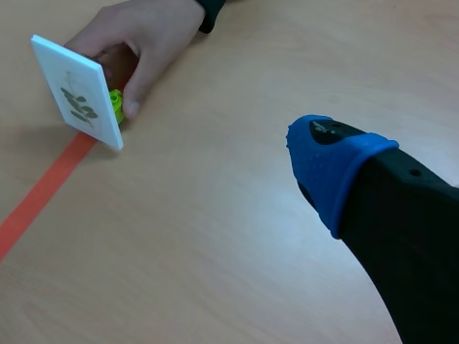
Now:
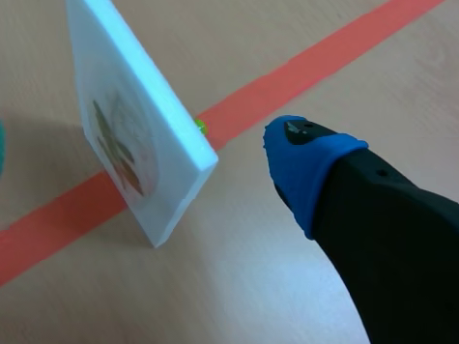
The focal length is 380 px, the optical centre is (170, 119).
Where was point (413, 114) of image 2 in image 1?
[228, 48]
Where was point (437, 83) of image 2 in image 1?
[237, 28]
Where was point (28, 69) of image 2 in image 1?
[31, 104]
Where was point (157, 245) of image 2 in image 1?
[120, 152]
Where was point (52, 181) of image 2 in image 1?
[63, 146]
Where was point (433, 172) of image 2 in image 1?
[244, 71]
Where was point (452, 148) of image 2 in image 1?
[252, 56]
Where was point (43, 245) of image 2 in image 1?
[70, 173]
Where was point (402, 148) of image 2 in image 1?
[226, 66]
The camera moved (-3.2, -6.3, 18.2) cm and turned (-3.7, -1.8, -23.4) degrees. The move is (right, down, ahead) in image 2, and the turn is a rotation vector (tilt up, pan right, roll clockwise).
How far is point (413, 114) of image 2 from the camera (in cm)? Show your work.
Match in image 1: (228, 48)
Lens distortion: small
With the camera's turn undone = (228, 48) rotated by (3.7, 1.8, 23.4) degrees = (270, 54)
Disparity in x = 270 - 413 = -143 px
Pixels from centre = 270 - 170 = 100 px
Depth = (focal length * move right - pixels from centre * move ahead) / disparity = (380 * (-3.2) - 100 * 18.2) / (-143) = (-1216 - 1820) / (-143) = -3036 / (-143) = 21.2 cm
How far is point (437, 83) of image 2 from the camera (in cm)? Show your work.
Match in image 1: (237, 28)
Lens distortion: too large to triangulate
Depth by eye ≈ 21.8 cm
